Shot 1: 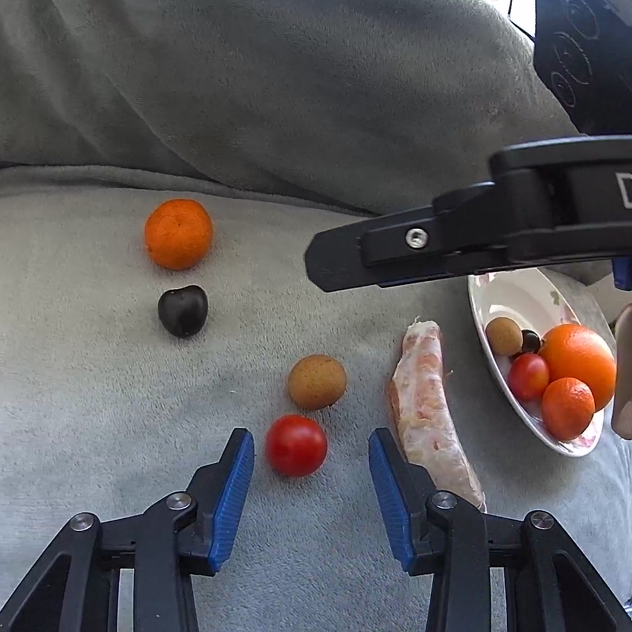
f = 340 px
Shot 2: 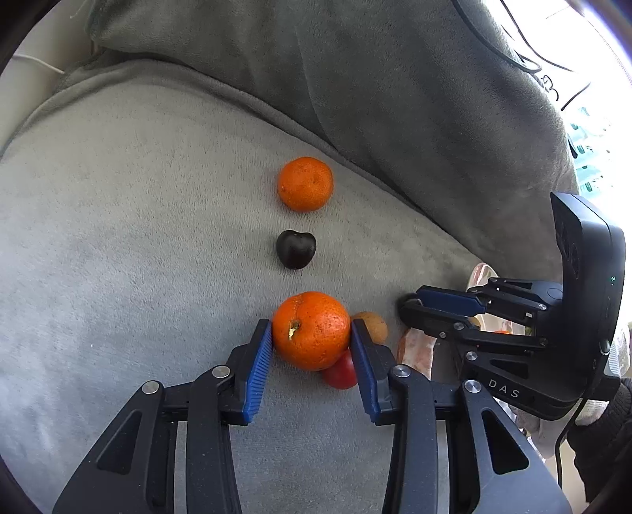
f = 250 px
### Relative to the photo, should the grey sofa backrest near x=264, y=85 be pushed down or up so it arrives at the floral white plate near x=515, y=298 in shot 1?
down

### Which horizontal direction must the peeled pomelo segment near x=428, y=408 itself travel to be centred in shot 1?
left

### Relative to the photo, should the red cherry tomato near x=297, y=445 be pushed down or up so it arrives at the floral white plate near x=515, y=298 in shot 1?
up

